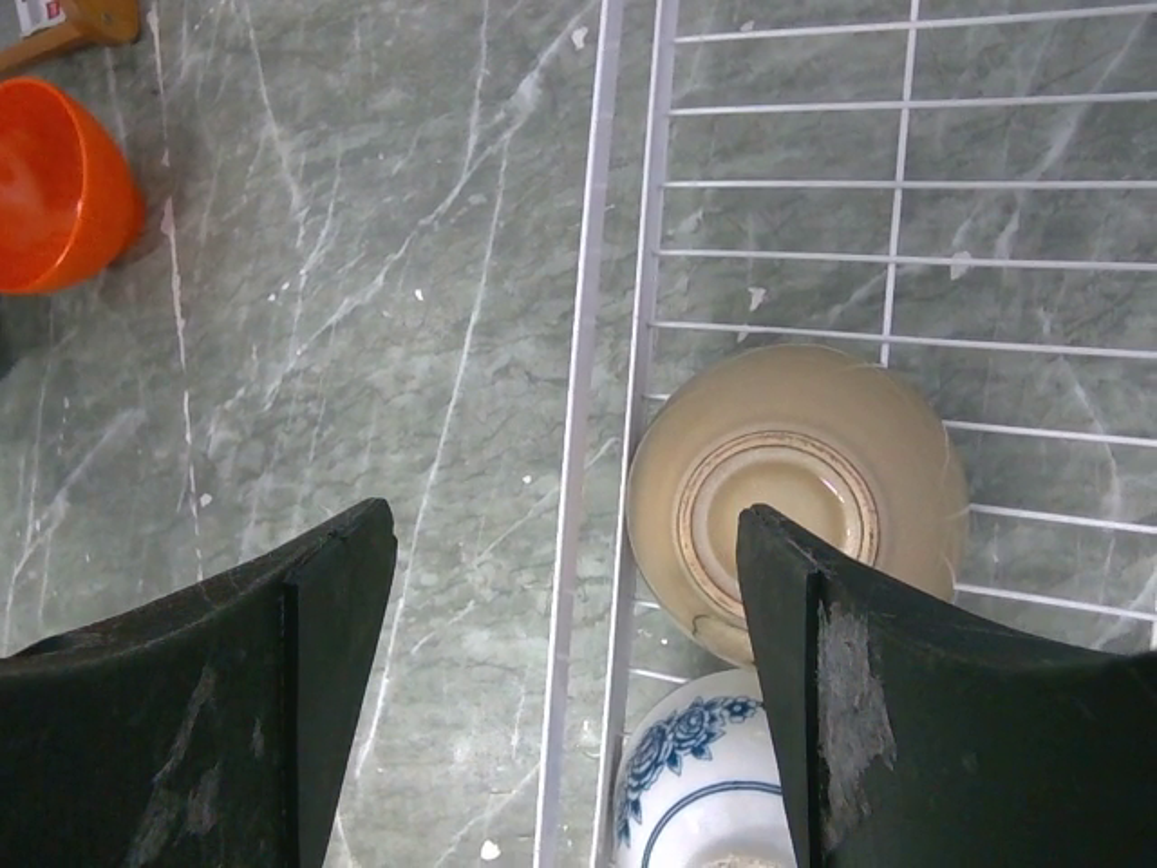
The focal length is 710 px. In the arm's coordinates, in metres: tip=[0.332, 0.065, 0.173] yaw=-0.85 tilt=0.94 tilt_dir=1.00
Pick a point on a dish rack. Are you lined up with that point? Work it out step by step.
Dish rack: pixel (901, 344)
Spot straight below the gripper: (660, 488)
Offset right in the picture ~ 0.070 m
Offset up in the picture ~ 0.051 m
Picture right, in the arm's axes = (cos(yaw), sin(yaw)) = (cos(-0.85), sin(-0.85)) = (0.660, -0.751)
Picture up, in the arm's axes = (-sin(yaw), cos(yaw)) = (0.751, 0.660)
Move = offset right * picture right + offset up * picture up = 0.070 * (0.660, -0.751) + 0.051 * (0.751, 0.660) = (0.085, -0.019) m
Target = tip + move = (0.332, 0.065) + (0.085, -0.019) = (0.417, 0.046) m
Length of the move = sqrt(0.085**2 + (-0.019)**2) = 0.087 m
Lined up (within 0.02 m)? 0.087 >= 0.02, so no
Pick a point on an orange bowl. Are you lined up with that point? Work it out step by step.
Orange bowl: pixel (49, 136)
Spot straight below the gripper: (660, 488)
Offset right in the picture ~ -0.367 m
Offset up in the picture ~ 0.181 m
Picture right, in the arm's axes = (cos(yaw), sin(yaw)) = (cos(-0.85), sin(-0.85)) = (0.660, -0.751)
Picture up, in the arm's axes = (-sin(yaw), cos(yaw)) = (0.751, 0.660)
Move = offset right * picture right + offset up * picture up = -0.367 * (0.660, -0.751) + 0.181 * (0.751, 0.660) = (-0.106, 0.395) m
Target = tip + move = (0.332, 0.065) + (-0.106, 0.395) = (0.226, 0.460) m
Length of the move = sqrt((-0.106)**2 + 0.395**2) = 0.409 m
Lined up (within 0.02 m)? 0.409 >= 0.02, so no
